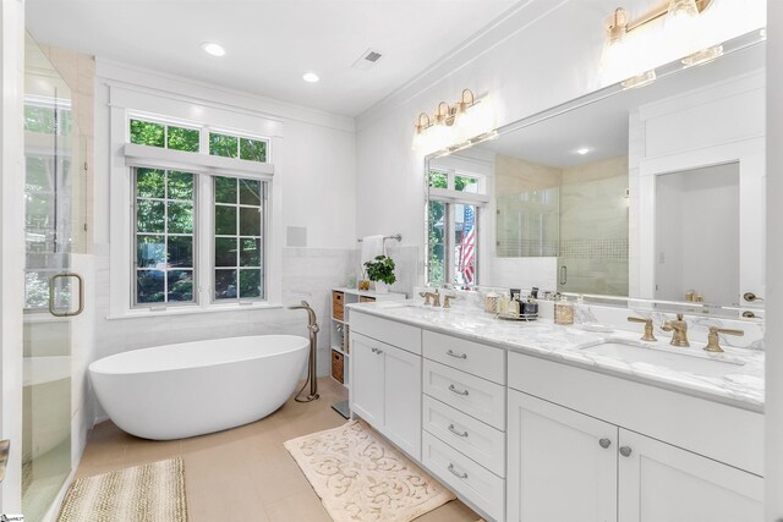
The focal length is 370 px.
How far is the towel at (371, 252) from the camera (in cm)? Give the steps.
Opposite edges: (381, 235), (362, 265)
Physical span ~ 33.0 cm
Span in pixels = sqrt((381 - 362)**2 + (265 - 235)**2) = 36 px
Depth = focal length * physical span / span in pixels = 370 * 33.0 / 36 = 339.2 cm
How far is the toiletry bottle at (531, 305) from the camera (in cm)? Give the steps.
Opposite edges: (531, 292), (531, 318)
Physical span ~ 14.4 cm
Span in pixels = 318 - 292 = 26 px
Depth = focal length * physical span / span in pixels = 370 * 14.4 / 26 = 204.9 cm
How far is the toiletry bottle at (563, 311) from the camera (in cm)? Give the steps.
Opposite edges: (563, 298), (563, 325)
Physical span ~ 13.9 cm
Span in pixels = 325 - 298 = 27 px
Depth = focal length * physical span / span in pixels = 370 * 13.9 / 27 = 190.5 cm
